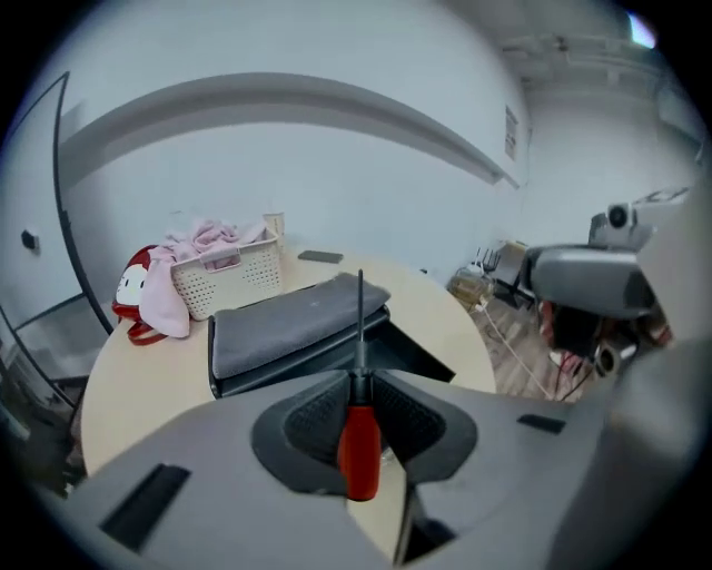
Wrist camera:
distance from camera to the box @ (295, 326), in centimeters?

19.2 cm

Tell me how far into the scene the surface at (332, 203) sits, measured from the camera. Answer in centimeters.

76.6 cm

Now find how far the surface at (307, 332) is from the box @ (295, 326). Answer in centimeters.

1.9 cm

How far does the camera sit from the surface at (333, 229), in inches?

32.9 in

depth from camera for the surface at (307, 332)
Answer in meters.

0.186 m

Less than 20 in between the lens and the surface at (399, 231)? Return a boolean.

false

